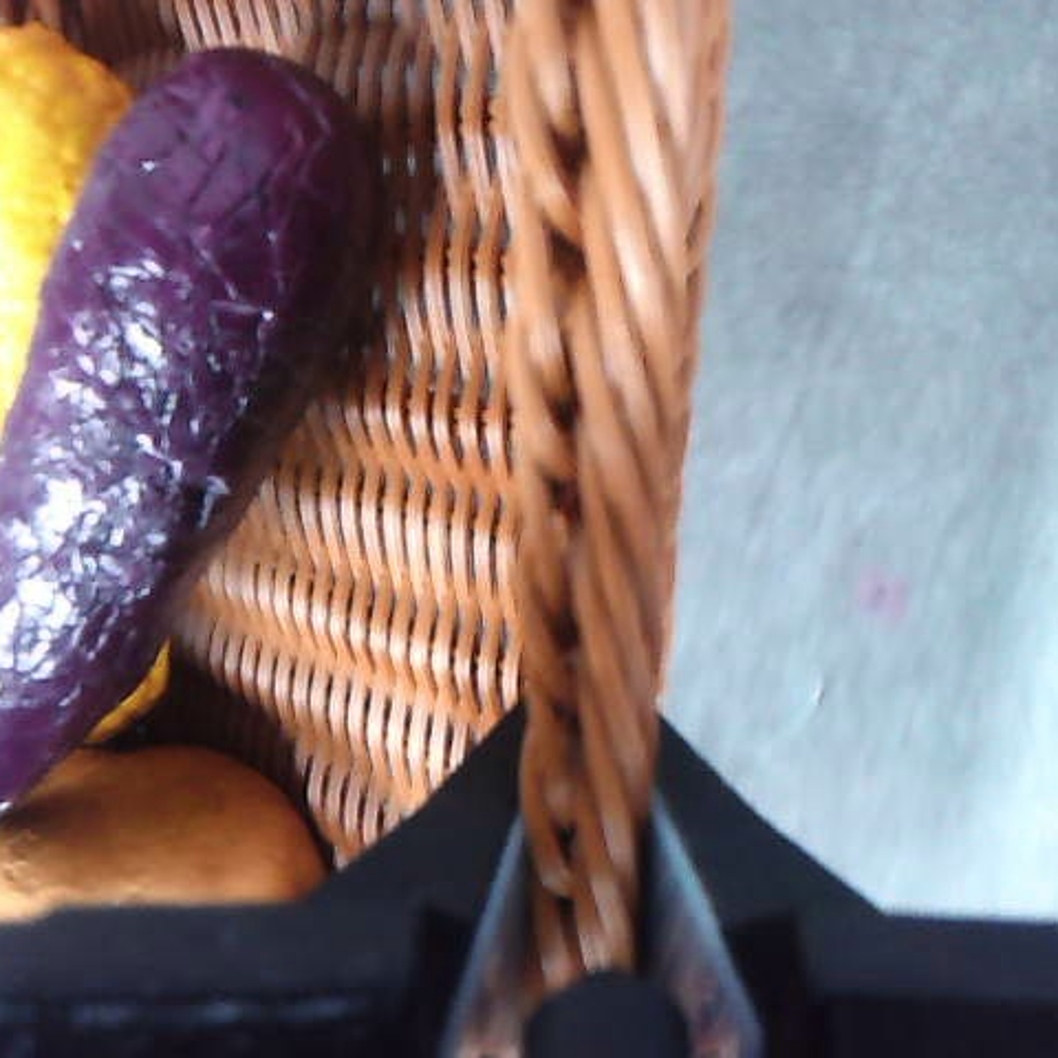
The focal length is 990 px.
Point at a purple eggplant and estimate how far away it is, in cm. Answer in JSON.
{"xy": [208, 285], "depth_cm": 12.9}
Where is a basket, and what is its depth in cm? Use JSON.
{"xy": [452, 552], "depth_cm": 16.0}
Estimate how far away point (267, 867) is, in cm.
17.7
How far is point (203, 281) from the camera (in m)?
0.129
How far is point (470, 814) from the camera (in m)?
0.094
